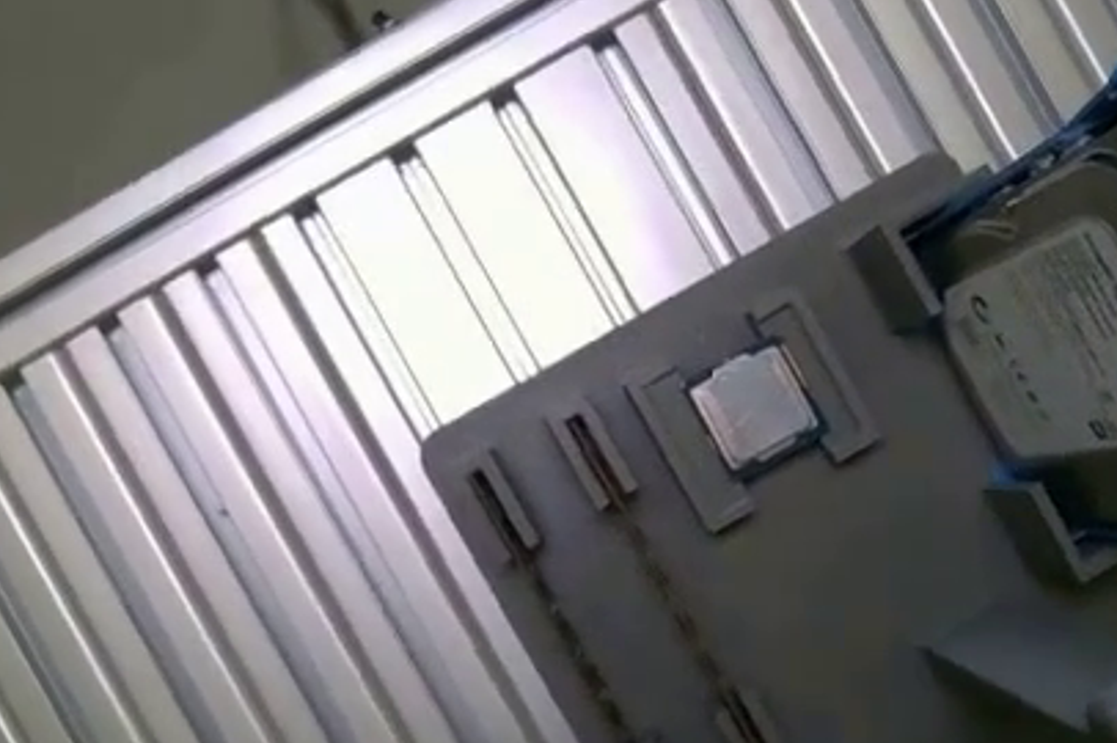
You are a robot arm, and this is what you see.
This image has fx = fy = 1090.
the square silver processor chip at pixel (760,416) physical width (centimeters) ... 3.3
